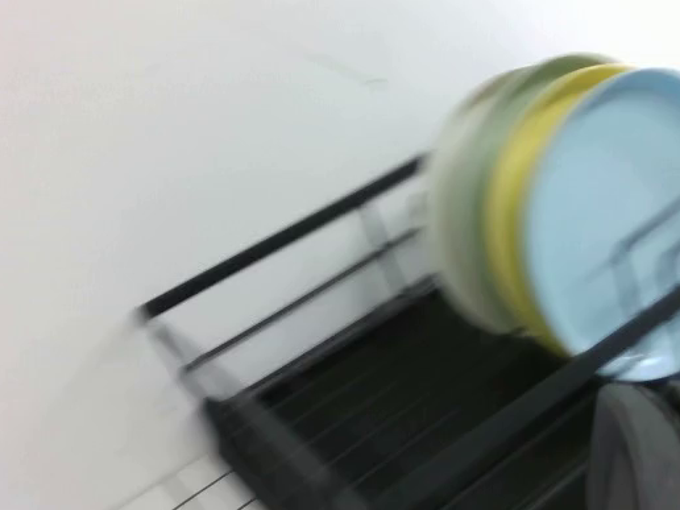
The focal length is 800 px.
camera range to the rack at (359, 442) ... 0.525 meters
nearest to cam (pixel (654, 471)|pixel (95, 349)) ... pixel (654, 471)
viewer distance to pixel (331, 40) ... 0.550 meters
estimated depth of pixel (476, 16) ... 0.613 meters
pixel (654, 471) / the rack at (359, 442) distance ... 0.449 meters
